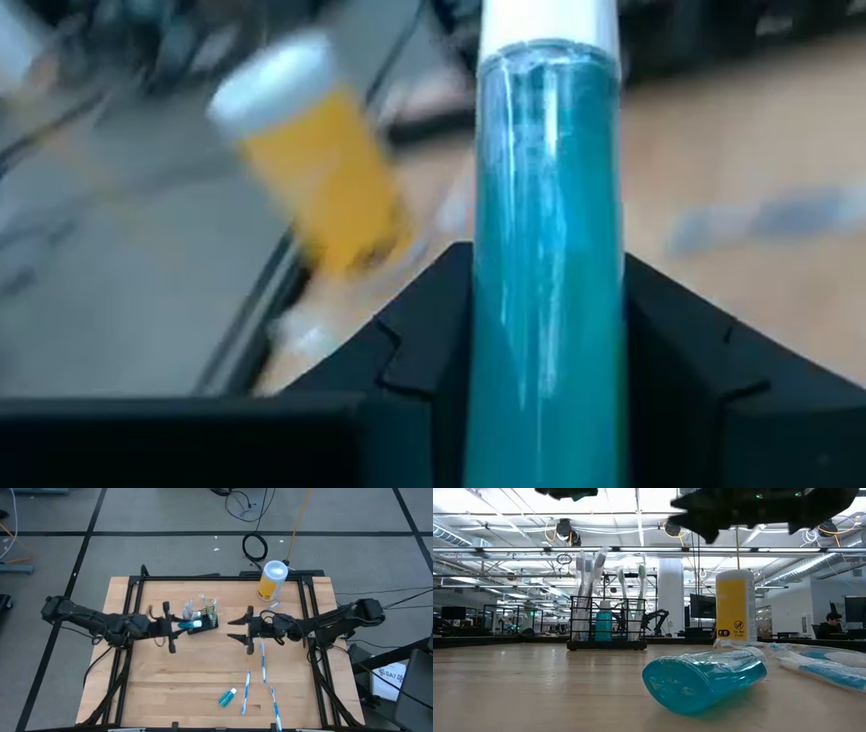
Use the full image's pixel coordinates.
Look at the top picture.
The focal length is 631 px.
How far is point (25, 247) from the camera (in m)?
3.30
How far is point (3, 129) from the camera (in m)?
4.62
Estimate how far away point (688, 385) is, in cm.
6.7
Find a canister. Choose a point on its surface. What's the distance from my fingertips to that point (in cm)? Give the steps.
Where the fingertips would meet: pixel (529, 264), depth ≈ 11.0 cm
Canister: pixel (307, 167), depth ≈ 50.4 cm
Forward = object depth - fingertip depth = 50.4 - 11.0 = 39.4 cm
Right of the fingertips ≈ -14.1 cm
Down from the fingertips ≈ -0.8 cm
Total distance = √(forward² + right² + down²) = √(39.4² + (-14.1)² + (-0.8)²) = 41.9 cm
